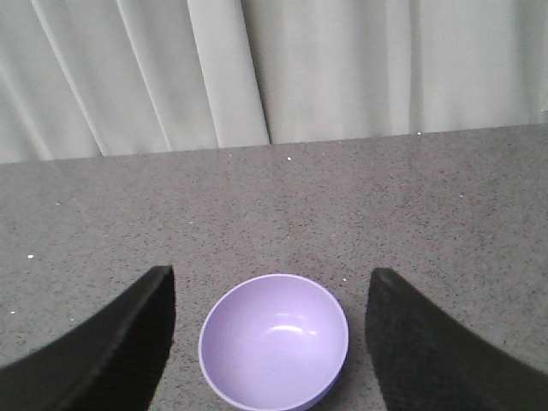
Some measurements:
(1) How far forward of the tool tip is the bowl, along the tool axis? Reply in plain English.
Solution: The fingertips would draw level with the bowl after a forward move of 9.2 inches.
